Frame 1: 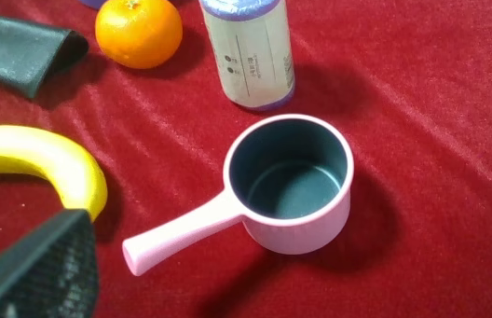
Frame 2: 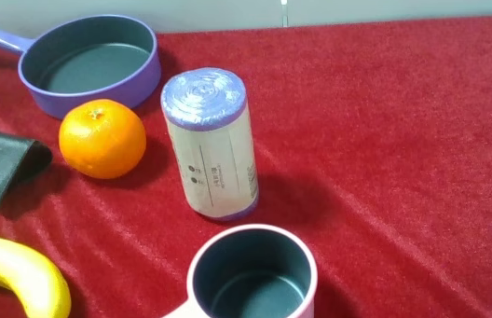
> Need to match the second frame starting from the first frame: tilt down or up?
up
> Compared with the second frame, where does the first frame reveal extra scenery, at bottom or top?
bottom
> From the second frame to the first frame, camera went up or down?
down
